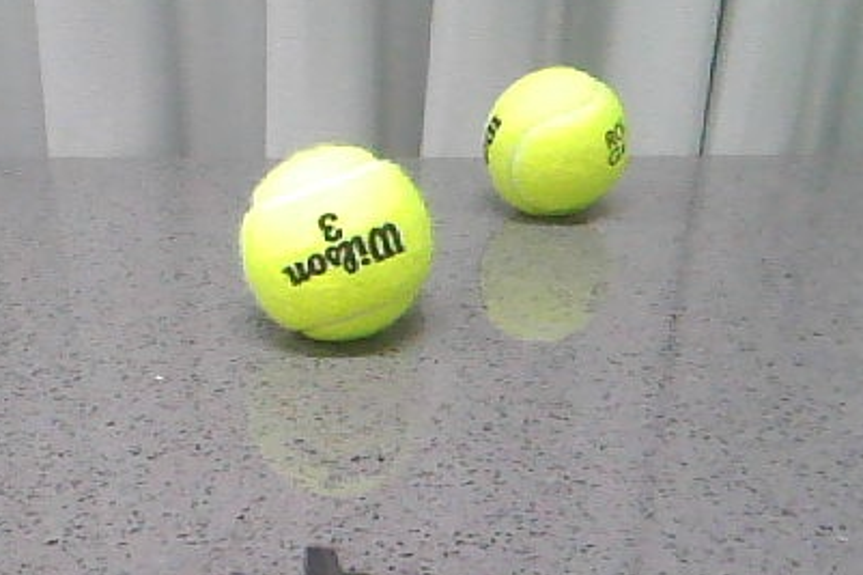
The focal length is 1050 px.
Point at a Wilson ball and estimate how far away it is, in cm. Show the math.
Position in the image: (336, 248)
Edges: (296, 330), (375, 155)
Size in the image = √((375 − 296)² + (330 − 155)²) = 192 px
Actual size ≈ 6.7 cm
Distance from the camera = focal length × actual size ÷ size in the image = 1050 × 6.7 ÷ 192 = 36.6 cm
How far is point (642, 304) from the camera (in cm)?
42.0
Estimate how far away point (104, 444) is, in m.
0.33
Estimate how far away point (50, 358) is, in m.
0.39
